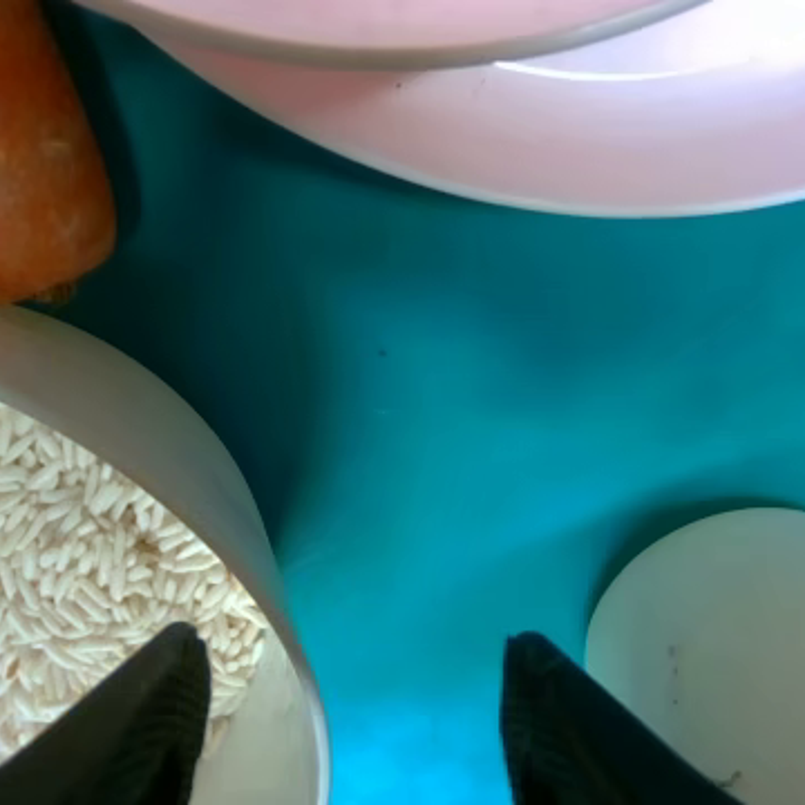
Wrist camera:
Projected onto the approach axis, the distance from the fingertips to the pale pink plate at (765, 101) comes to 3.0 centimeters.
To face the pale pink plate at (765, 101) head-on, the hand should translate 5.4 centimeters to the right and 6.6 centimeters up.
